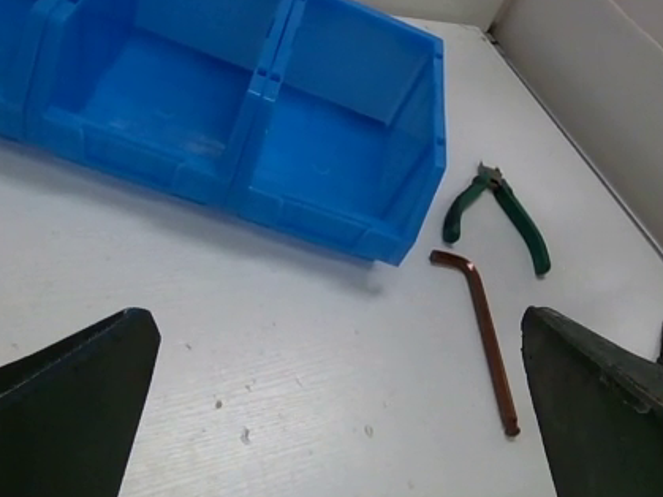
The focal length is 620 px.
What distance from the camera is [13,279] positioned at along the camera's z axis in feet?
1.371

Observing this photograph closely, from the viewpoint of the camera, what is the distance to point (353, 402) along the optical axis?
449mm

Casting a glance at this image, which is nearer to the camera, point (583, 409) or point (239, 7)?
point (583, 409)

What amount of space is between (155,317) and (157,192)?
0.390ft

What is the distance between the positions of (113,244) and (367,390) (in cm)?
21.7

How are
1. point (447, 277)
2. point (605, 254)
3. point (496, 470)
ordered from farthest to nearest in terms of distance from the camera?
point (605, 254) > point (447, 277) > point (496, 470)

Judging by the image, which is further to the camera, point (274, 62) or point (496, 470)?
point (274, 62)

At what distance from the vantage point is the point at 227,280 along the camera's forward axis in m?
0.477

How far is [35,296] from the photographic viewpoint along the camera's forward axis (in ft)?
1.365

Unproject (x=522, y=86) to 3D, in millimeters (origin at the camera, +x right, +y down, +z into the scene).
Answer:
(270, -228, 860)

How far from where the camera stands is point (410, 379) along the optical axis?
18.92 inches

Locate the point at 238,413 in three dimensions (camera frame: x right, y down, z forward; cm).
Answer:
(-6.2, 11.0, 41.4)

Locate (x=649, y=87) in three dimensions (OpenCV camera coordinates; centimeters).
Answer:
(40.4, -20.4, 76.5)

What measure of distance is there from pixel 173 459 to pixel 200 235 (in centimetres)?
18.1

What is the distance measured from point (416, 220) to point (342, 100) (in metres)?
0.227

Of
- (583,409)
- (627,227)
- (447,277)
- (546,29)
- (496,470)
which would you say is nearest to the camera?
(583,409)

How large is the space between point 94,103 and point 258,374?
28.2 centimetres

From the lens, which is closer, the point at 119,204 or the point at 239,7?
the point at 119,204

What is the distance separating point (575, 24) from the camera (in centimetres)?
84.6

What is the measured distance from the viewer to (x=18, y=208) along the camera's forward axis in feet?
1.486

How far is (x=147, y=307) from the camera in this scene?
0.440 meters

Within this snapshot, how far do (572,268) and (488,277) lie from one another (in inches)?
4.64

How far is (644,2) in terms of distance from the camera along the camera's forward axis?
756 millimetres
